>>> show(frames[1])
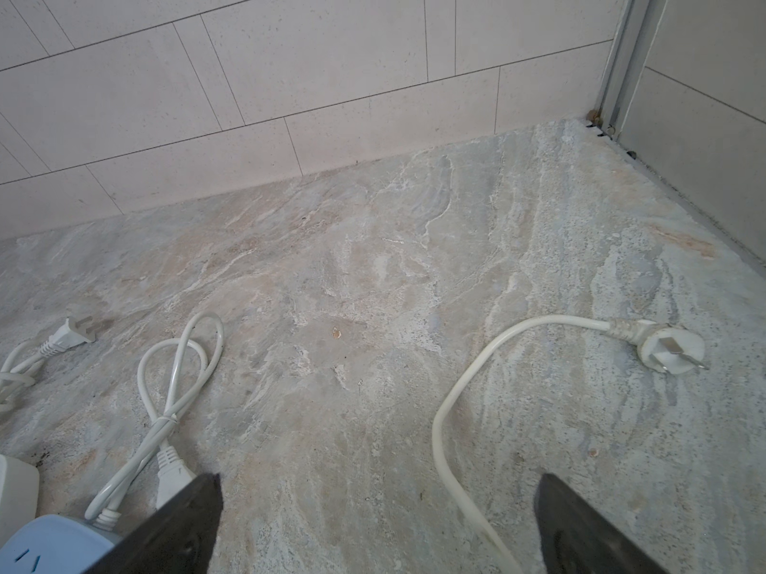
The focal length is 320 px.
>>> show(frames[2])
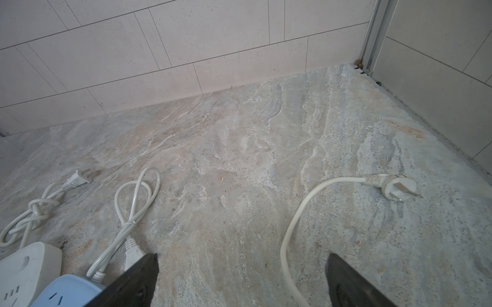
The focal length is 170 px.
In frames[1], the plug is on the right.
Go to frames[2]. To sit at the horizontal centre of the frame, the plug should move left.
